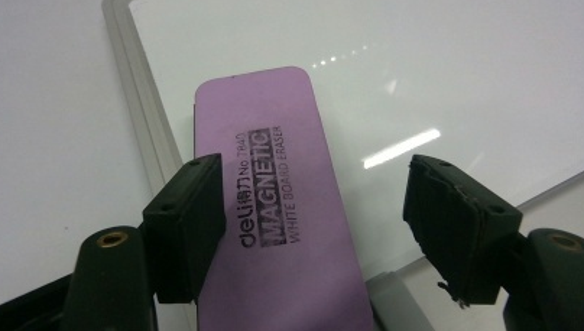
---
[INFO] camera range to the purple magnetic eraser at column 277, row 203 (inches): 4
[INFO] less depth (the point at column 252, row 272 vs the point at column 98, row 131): point at column 252, row 272
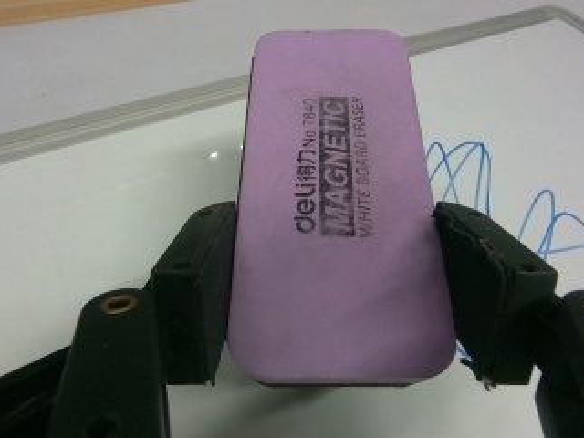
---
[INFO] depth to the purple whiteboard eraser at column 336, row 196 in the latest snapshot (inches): 4
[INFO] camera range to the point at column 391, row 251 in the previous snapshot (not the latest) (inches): 5
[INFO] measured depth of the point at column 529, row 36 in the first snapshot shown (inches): 7
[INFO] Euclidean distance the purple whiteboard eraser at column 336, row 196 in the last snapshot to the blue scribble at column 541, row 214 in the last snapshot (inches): 6
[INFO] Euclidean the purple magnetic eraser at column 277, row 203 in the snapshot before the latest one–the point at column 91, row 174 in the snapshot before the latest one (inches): 5
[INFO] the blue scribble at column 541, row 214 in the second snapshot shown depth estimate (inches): 7
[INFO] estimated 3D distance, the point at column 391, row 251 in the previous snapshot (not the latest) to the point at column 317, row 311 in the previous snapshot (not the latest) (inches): 2
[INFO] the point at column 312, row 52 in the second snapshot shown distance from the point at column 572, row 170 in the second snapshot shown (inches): 7
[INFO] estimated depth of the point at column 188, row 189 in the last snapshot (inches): 7
